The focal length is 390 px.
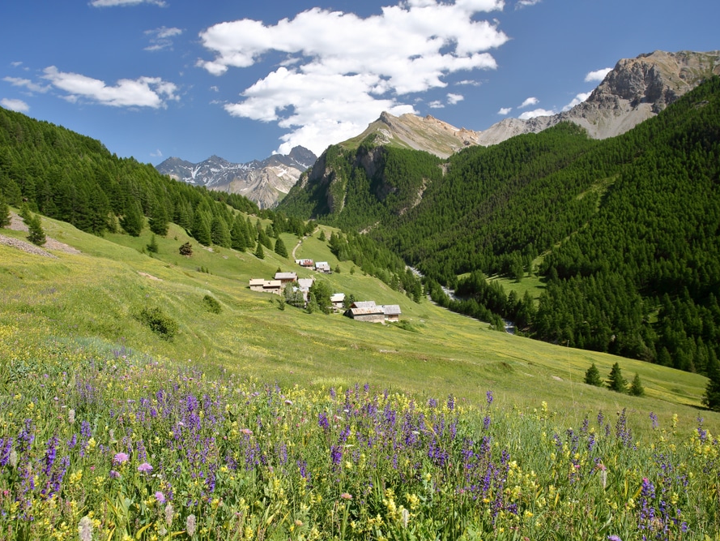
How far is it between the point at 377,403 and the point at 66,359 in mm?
8507

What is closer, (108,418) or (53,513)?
(53,513)

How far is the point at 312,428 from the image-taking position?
223 inches

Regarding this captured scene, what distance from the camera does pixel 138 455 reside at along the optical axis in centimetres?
428

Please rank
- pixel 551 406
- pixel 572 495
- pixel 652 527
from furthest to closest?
pixel 551 406
pixel 572 495
pixel 652 527

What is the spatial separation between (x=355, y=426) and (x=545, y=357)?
81328 millimetres

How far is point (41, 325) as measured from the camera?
1683 centimetres

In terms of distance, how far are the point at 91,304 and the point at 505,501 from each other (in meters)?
26.2

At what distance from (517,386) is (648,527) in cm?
3634

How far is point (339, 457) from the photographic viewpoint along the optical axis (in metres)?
4.15

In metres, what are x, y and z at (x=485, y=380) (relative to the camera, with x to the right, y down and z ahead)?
(11.74, 10.35, 36.51)

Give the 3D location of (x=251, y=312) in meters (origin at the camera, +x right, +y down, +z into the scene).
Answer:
(-15.51, 6.06, 55.31)

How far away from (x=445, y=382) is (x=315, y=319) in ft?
120

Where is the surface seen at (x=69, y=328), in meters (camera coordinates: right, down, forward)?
(-13.98, 2.78, 18.53)

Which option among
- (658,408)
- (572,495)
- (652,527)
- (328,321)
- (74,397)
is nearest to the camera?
(652,527)

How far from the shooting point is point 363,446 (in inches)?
193

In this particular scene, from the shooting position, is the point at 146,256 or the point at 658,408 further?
the point at 146,256

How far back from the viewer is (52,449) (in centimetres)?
356

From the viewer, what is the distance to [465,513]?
3.68 meters

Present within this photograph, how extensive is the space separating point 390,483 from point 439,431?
5.21ft

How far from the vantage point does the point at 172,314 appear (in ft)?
95.8

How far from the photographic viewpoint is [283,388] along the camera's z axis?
9.84 metres

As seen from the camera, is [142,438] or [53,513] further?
[142,438]
